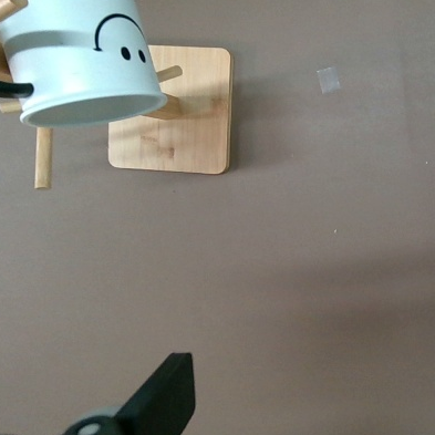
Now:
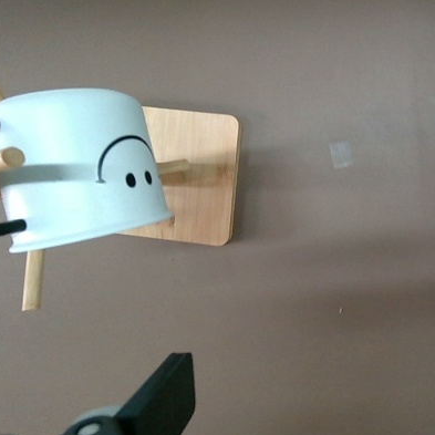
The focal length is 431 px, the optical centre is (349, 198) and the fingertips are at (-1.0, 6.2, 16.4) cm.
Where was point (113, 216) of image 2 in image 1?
[110, 81]
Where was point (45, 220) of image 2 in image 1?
[50, 82]
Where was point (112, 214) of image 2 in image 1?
[109, 79]
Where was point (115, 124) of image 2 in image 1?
[109, 2]
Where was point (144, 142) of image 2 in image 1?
[137, 25]
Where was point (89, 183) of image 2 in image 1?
[87, 50]
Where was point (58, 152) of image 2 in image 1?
[59, 19]
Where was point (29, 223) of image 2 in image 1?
[36, 85]
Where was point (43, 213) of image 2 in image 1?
[48, 75]
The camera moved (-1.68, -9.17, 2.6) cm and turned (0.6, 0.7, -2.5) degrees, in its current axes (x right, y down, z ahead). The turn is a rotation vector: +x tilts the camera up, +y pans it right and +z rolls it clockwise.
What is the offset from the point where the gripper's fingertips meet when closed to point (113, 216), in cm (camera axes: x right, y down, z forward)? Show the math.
Match in image 1: (110, 81)
Lens distortion: small
Corrected for the turn = (110, 81) rotated by (-0.6, -0.7, 2.5) degrees = (109, 75)
Disparity in y = 75 − 216 = -141 px
Pixels from centre = 75 − 198 = -123 px
Depth = (focal length × move down − pixels from centre × move ahead) ÷ disparity = (431 × (-9.17) − (-123) × 2.6) ÷ (-141) = (-3952.27 − (-319.8)) ÷ (-141) = -3632.47 ÷ (-141) = 25.8 cm
Right of the camera ≈ -14.4 cm
Down from the camera ≈ 1.1 cm
Offset = (right, down, depth) − fingertips = (-14.4, 1.1, 25.8) − (-1.0, 6.2, 16.4) = (-13.4, -5.1, 9.4) cm
Between the fingers? no
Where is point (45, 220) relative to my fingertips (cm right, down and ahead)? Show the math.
Match in image 1: (50, 82)
Lens distortion: small
Corrected for the turn = (50, 82) rotated by (-0.6, -0.7, 2.5) degrees = (48, 73)
Disparity in y = 73 − 220 = -147 px
Pixels from centre = 73 − 198 = -125 px
Depth = (focal length × move down − pixels from centre × move ahead) ÷ disparity = (431 × (-9.17) − (-125) × 2.6) ÷ (-147) = (-3952.27 − (-325)) ÷ (-147) = -3627.27 ÷ (-147) = 24.7 cm
Right of the camera ≈ -17.7 cm
Down from the camera ≈ 1.3 cm
Offset = (right, down, depth) − fingertips = (-17.7, 1.3, 24.7) − (-1.0, 6.2, 16.4) = (-16.7, -4.9, 8.3) cm
Between the fingers? no
